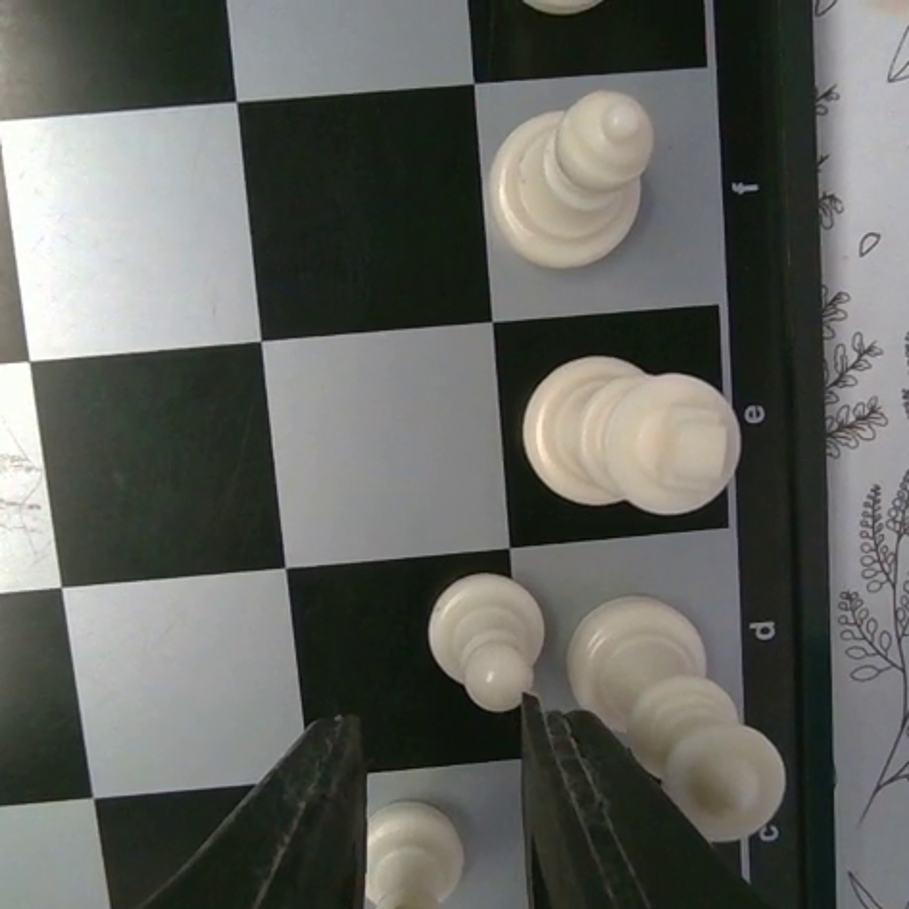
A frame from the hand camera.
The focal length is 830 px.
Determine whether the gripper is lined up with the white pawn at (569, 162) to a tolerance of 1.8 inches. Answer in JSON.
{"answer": false}
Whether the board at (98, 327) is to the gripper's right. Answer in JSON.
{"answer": false}
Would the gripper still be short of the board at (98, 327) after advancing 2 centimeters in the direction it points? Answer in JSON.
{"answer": true}
